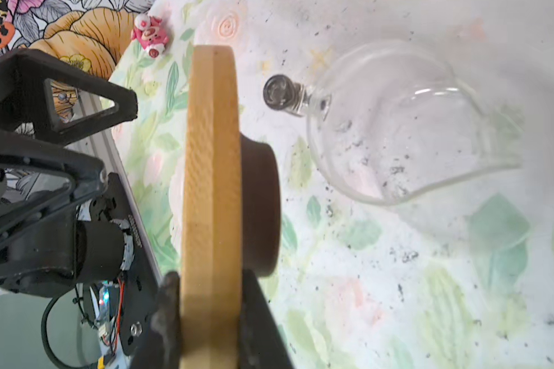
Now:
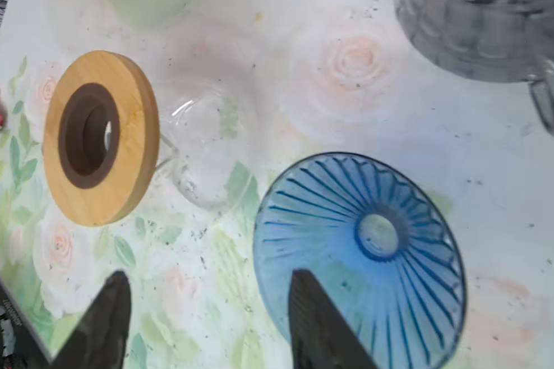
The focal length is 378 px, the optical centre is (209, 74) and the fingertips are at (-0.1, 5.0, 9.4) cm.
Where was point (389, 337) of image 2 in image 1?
out of view
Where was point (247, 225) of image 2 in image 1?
[492, 279]
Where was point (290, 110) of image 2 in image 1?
out of view
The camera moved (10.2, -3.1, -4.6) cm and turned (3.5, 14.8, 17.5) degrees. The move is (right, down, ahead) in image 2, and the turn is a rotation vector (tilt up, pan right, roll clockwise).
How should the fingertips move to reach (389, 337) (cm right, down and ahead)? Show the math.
Match in image 1: out of view, so can't triangulate
Depth ≈ 17.9 cm
Right of the camera ≈ 8.6 cm
Down from the camera ≈ 11.6 cm
From the fingertips = (right, down, depth) − fingertips = (8.6, 11.6, 17.9) − (-0.1, 5.0, 9.4) = (8.7, 6.6, 8.5) cm
If I closed now, would that point be between the fingertips? no
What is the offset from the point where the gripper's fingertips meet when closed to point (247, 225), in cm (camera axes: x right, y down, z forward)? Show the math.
Match in image 1: (492, 279)
Lens distortion: small
Without the rotation = (492, 279) rotated by (-3.5, -14.8, -17.5) degrees = (411, 205)
Parallax in x = 411 − 247 = 164 px
Pixels from centre = 411 − 209 = 202 px
Depth = (focal length × move right − pixels from centre × move ahead) ÷ parallax = (378 × 10.2 − 202 × (-4.6)) ÷ 164 = (3855.6 − (-929.2)) ÷ 164 = 4784.8 ÷ 164 = 29.2 cm
Right of the camera ≈ 2.9 cm
Down from the camera ≈ 10.8 cm
From the fingertips = (right, down, depth) − fingertips = (2.9, 10.8, 29.2) − (-0.1, 5.0, 9.4) = (3.0, 5.8, 19.8) cm
If I closed now, would that point be between the fingertips? no
